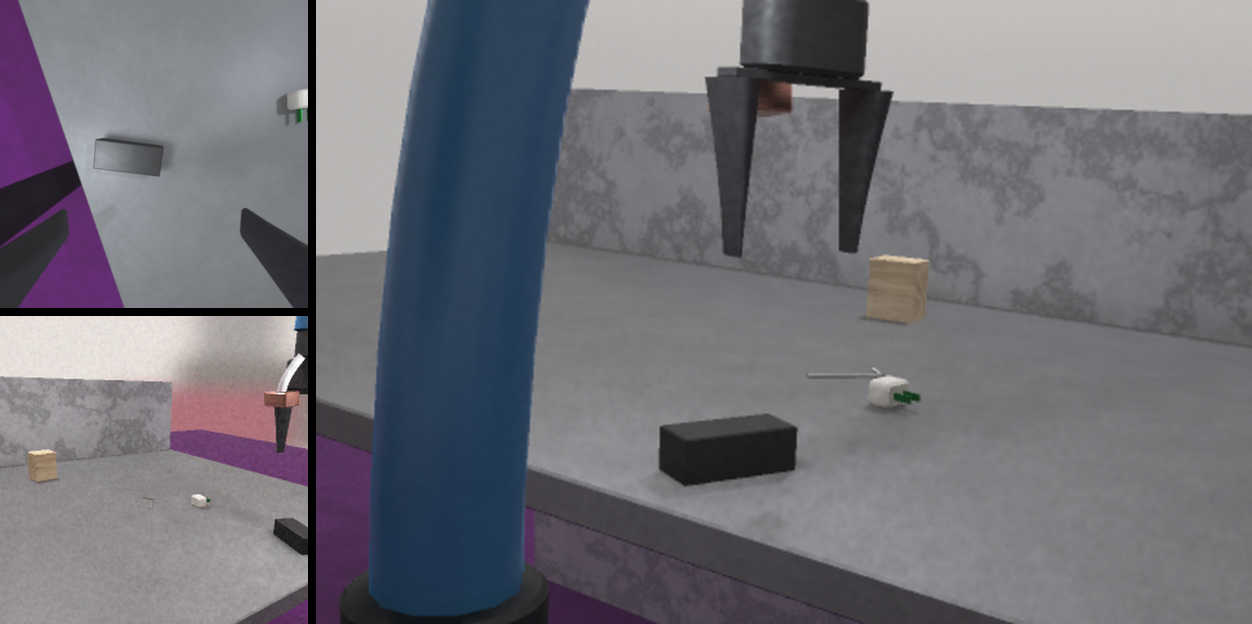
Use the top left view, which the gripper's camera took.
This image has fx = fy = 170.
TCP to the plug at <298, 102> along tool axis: 123mm
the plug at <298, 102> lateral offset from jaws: 176mm to the right
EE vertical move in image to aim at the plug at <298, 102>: Up
